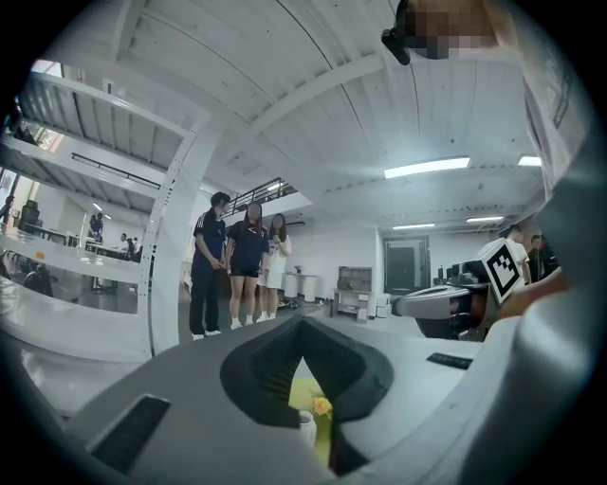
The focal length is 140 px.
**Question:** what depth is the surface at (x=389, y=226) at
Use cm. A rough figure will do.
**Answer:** Around 420 cm.

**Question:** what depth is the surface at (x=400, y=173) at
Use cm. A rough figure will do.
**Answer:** Around 163 cm.

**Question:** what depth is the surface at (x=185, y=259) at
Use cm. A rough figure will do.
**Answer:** Around 302 cm.

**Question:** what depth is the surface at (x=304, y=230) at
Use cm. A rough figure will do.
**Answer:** Around 490 cm.

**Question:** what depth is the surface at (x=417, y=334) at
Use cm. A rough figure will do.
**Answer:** Around 207 cm.

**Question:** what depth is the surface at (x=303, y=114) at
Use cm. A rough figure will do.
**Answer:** Around 140 cm.

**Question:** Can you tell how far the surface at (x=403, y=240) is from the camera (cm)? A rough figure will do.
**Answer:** Around 557 cm.

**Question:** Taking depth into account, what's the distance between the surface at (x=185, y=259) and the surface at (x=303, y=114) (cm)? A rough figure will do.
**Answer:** Around 396 cm.

